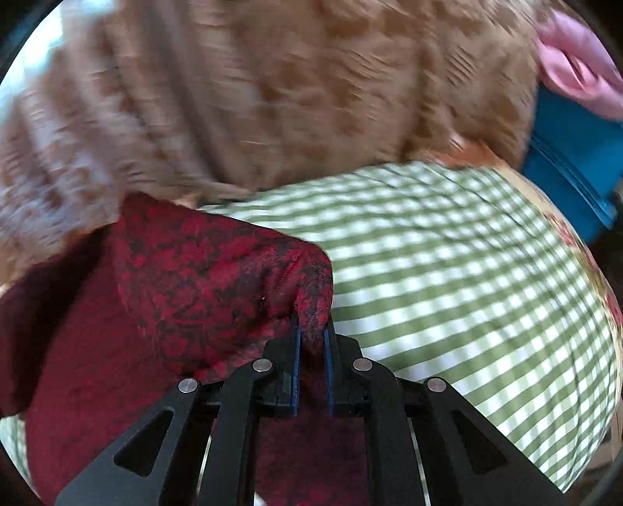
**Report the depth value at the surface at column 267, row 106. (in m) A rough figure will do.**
0.26m

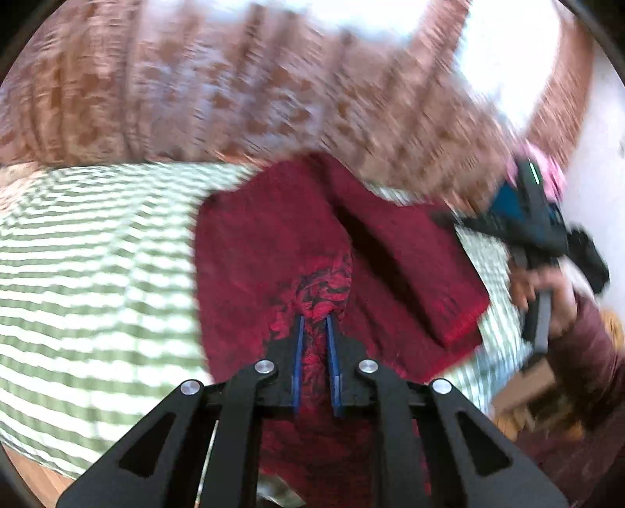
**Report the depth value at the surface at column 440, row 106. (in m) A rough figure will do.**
0.49m

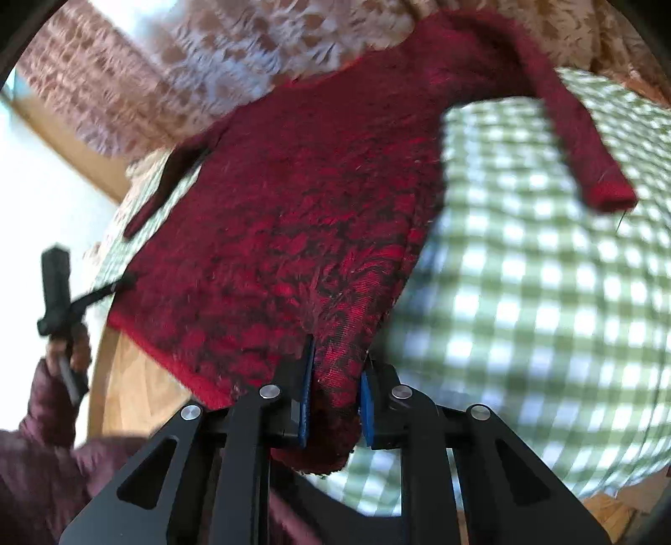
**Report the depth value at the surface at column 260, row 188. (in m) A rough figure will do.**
0.24m

